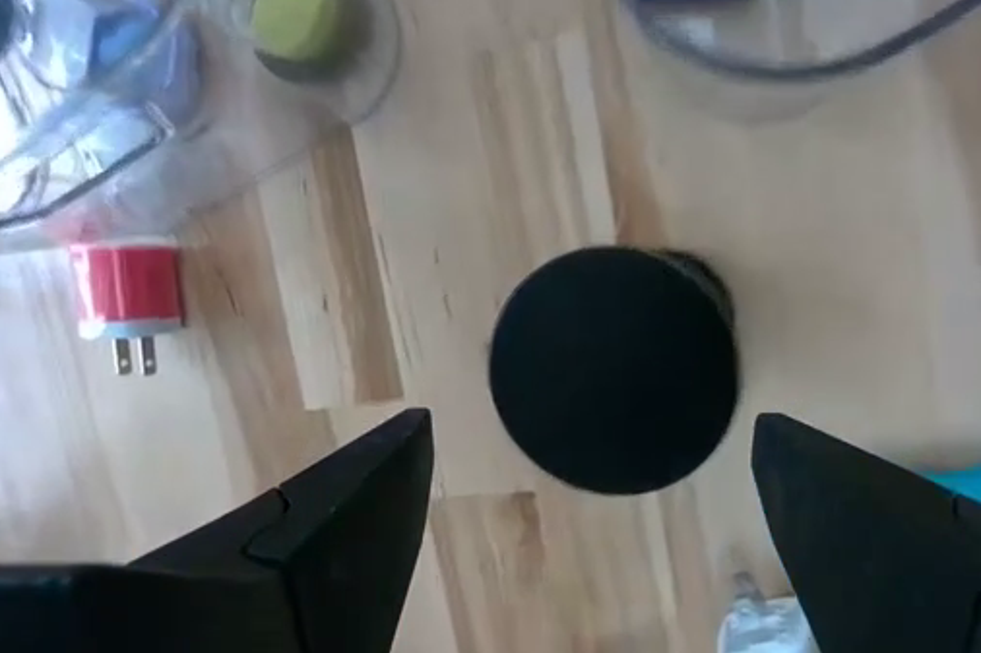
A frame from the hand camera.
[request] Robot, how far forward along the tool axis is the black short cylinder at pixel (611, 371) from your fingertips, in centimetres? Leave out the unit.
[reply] 0.7
